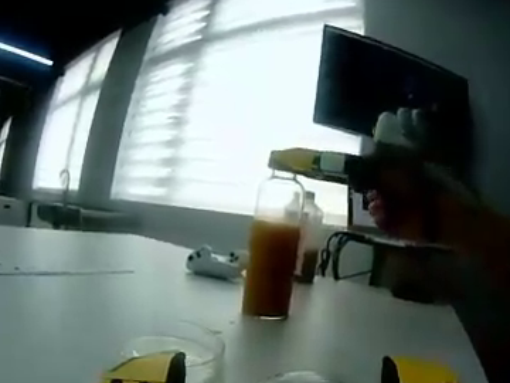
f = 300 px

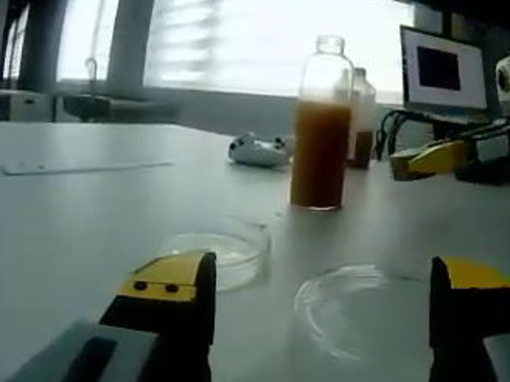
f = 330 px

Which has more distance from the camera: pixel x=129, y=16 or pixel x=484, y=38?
pixel x=129, y=16
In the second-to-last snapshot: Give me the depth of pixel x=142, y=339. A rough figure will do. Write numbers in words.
two hundred sixty-one millimetres
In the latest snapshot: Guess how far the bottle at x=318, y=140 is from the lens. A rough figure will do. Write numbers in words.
three hundred eighty-seven millimetres
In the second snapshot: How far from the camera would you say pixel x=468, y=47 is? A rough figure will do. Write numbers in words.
eight hundred forty-three millimetres
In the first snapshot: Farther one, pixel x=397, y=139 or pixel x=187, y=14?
pixel x=187, y=14
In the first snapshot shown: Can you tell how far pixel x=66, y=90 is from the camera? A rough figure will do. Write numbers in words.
three thousand three hundred three millimetres
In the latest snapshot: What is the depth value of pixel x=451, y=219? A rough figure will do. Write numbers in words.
three hundred sixty-one millimetres
